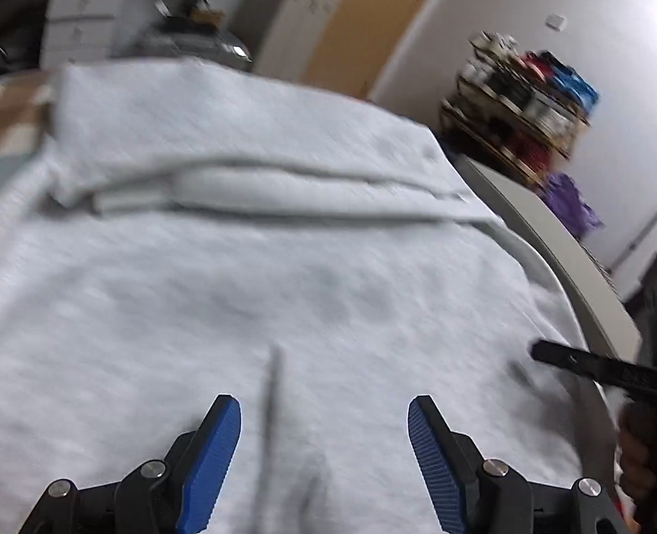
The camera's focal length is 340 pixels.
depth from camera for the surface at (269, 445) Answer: 126 mm
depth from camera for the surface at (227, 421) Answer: 95 mm
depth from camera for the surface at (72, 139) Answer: 182 mm
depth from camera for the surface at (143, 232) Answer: 179 mm
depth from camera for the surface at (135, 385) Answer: 119 mm
